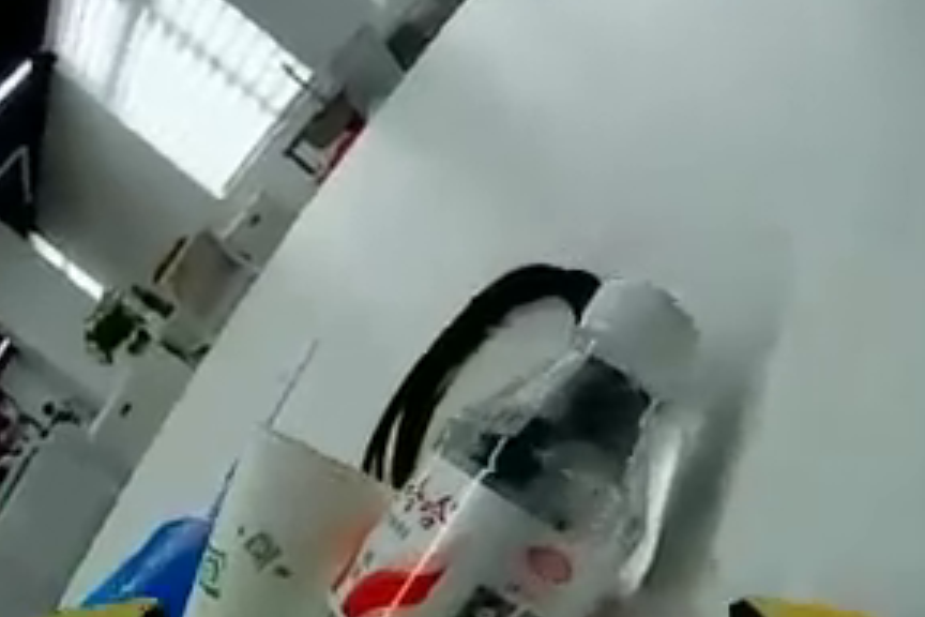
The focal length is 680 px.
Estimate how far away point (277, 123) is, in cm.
391.1
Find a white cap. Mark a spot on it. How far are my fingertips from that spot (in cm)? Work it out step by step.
Where the fingertips would meet: pixel (452, 559), depth ≈ 12.4 cm
White cap: pixel (631, 322), depth ≈ 22.0 cm
Ahead = object depth - fingertip depth = 22.0 - 12.4 = 9.6 cm
Right of the fingertips ≈ 5.7 cm
Down from the fingertips ≈ -4.2 cm
Distance = √(ahead² + right² + down²) = √(9.6² + 5.7² + (-4.2)²) = 11.9 cm
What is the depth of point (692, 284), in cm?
30.2
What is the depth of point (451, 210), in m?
0.667
